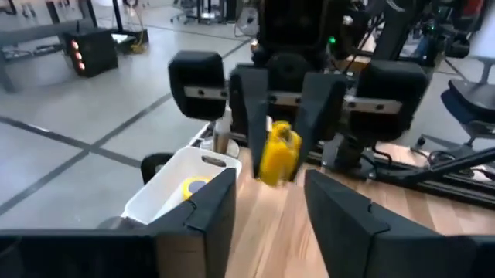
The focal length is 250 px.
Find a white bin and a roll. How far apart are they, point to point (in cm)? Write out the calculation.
White bin: at (167, 185), depth ≈ 49.2 cm
Roll: at (279, 150), depth ≈ 13.2 cm
Offset in the image plane ≈ 19.5 cm
Depth offset = 49.2 - 13.2 = 36.0 cm
Distance = √(offset in the image plane² + depth offset²) = √(19.5² + 36.0²) = 40.9 cm
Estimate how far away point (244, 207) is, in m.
0.525
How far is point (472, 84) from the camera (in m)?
2.085
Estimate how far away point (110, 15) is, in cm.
453.6
